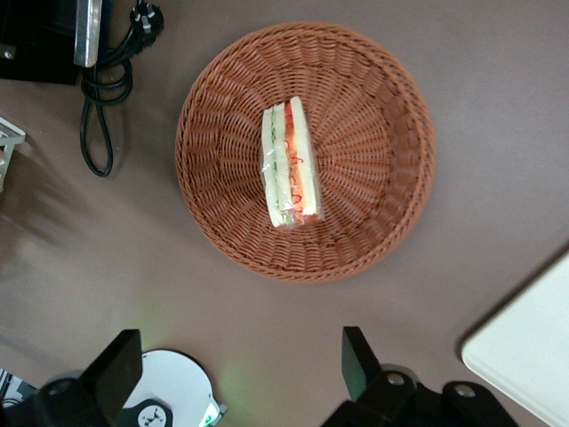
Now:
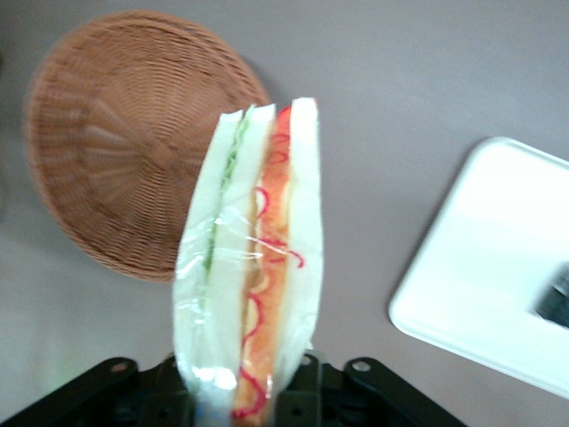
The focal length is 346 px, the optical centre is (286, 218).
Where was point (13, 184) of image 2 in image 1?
[138, 146]
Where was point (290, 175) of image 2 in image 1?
moved
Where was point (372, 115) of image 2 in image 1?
[511, 174]
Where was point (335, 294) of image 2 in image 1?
[415, 322]
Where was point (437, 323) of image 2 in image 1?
[501, 370]
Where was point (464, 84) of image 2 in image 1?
out of view
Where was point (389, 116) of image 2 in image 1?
[527, 180]
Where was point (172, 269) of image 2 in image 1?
[282, 267]
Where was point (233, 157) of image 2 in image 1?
moved
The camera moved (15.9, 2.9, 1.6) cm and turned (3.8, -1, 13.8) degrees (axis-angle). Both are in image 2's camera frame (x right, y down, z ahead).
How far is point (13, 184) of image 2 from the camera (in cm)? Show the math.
Same point in image 1: (138, 146)
Lens distortion: small
Corrected for the turn = (138, 146) rotated by (-3.8, 1, -13.8) degrees = (136, 206)
Parallax in x = 136 − 13 = 123 px
Pixels from centre = 136 − 286 = -150 px
Depth = (focal length × move right − pixels from centre × move ahead) ÷ parallax = (346 × 15.9 − (-150) × 1.6) ÷ 123 = (5501.4 − (-240)) ÷ 123 = 5741.4 ÷ 123 = 46.7 cm
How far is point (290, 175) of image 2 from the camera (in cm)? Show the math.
Same point in image 1: it moved, so can't triangulate
Depth ≈ 12.5 cm
